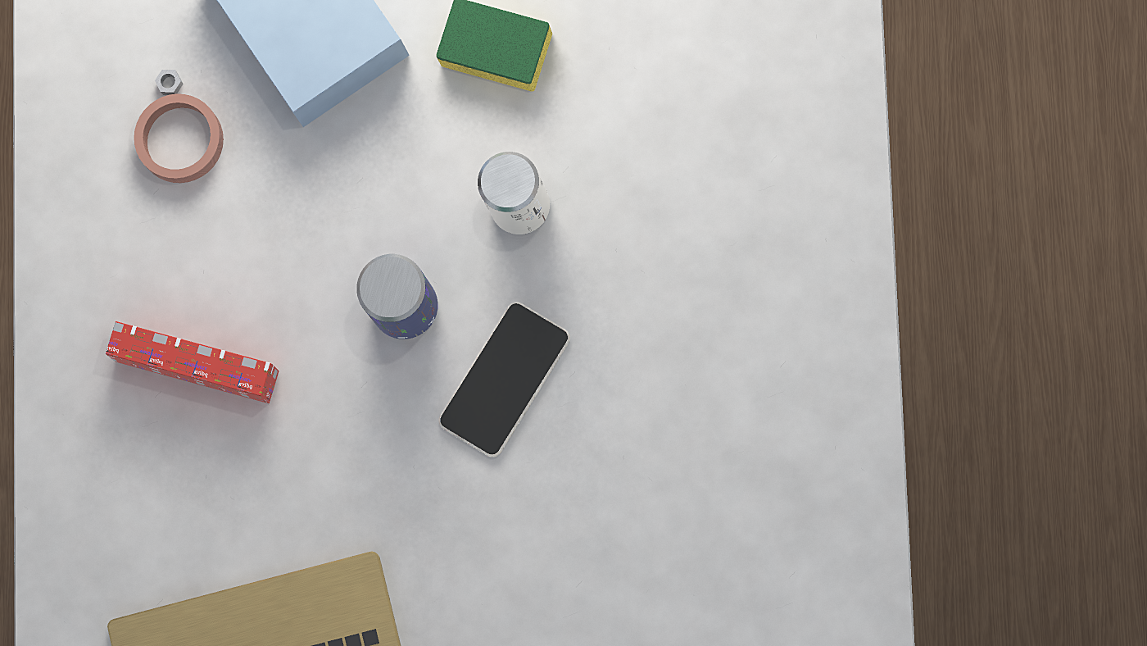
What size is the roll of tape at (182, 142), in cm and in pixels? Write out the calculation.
Actual span ≈ 10.1 cm
Edge pixels: (147, 107), (210, 169)
Span in pixels = sqrt((210 - 147)^2 + (169 - 107)^2) = 88 px
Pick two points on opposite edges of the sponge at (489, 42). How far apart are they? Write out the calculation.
Actual span ≈ 11.5 cm
Edge pixels: (444, 30), (544, 58)
Span in pixels = sqrt((544 - 444)^2 + (58 - 30)^2) = 104 px
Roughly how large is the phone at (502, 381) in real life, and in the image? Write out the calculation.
Actual span ≈ 16.1 cm
Edge pixels: (465, 442), (543, 316)
Span in pixels = sqrt((543 - 465)^2 + (442 - 316)^2) = 148 px
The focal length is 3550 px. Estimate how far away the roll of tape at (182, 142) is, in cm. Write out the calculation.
Distance from the camera = focal length * actual span / span in pixels = 3550 * 10.1 / 88 = 407.4 cm
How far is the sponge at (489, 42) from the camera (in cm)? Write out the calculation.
Distance from the camera = focal length * actual span / span in pixels = 3550 * 11.5 / 104 = 392.5 cm
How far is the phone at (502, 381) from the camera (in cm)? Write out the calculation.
Distance from the camera = focal length * actual span / span in pixels = 3550 * 16.1 / 148 = 386.2 cm
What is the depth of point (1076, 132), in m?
4.722
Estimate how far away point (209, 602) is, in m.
3.834
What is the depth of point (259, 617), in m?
3.825
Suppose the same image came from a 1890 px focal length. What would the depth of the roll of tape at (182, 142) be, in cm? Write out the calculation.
Distance from the camera = focal length * actual span / span in pixels = 1890 * 10.1 / 88 = 216.9 cm
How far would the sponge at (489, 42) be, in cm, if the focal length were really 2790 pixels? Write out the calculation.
Distance from the camera = focal length * actual span / span in pixels = 2790 * 11.5 / 104 = 308.5 cm
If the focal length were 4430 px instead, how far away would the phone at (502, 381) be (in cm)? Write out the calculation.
Distance from the camera = focal length * actual span / span in pixels = 4430 * 16.1 / 148 = 481.9 cm
